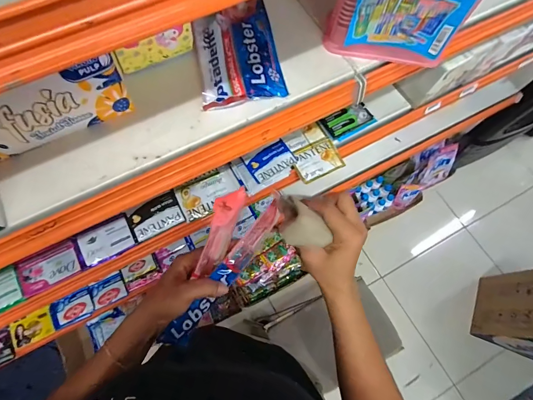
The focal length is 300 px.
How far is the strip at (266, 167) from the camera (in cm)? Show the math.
Edge pixels: (238, 180), (291, 152)
Real size ≈ 11.2 cm
Size in pixels = √((291 - 238)² + (180 - 152)²) = 60 px
Distance from the camera = focal length × real size / size in pixels = 300 × 11.2 / 60 = 56.0 cm
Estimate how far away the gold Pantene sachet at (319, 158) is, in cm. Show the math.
Edge pixels: (295, 170), (337, 150)
Real size ≈ 8.9 cm
Size in pixels = √((337 - 295)² + (170 - 150)²) = 47 px
Distance from the camera = focal length × real size / size in pixels = 300 × 8.9 / 47 = 56.8 cm
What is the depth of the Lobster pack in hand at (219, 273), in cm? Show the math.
Edge pixels: (280, 210), (166, 343)
Real size ≈ 20.3 cm
Size in pixels = √((280 - 166)² + (343 - 210)²) = 175 px
Distance from the camera = focal length × real size / size in pixels = 300 × 20.3 / 175 = 34.8 cm
